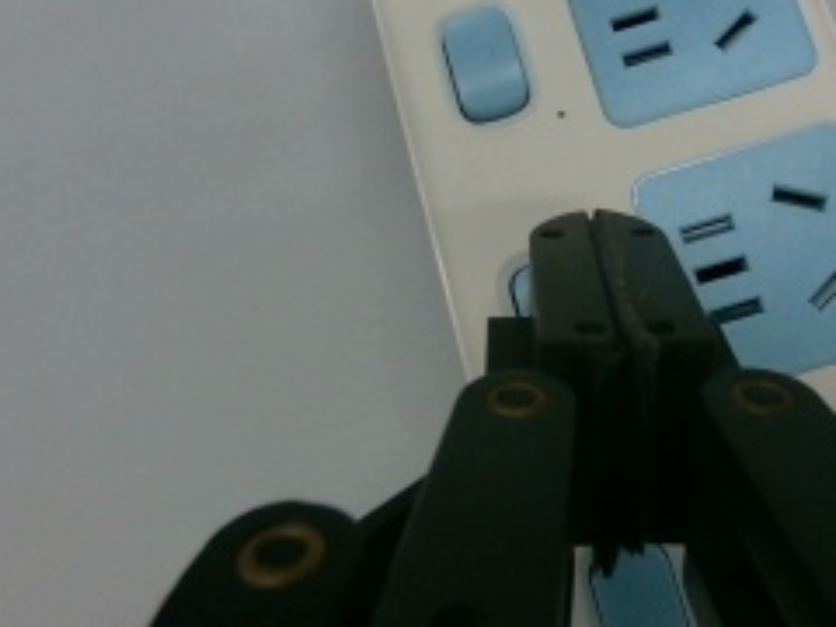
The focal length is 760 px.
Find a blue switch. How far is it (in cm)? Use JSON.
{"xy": [482, 47], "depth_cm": 12.1}
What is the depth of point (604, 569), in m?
0.083
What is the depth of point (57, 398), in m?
0.147
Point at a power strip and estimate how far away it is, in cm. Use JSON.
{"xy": [625, 78], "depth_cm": 11.8}
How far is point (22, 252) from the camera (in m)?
0.155
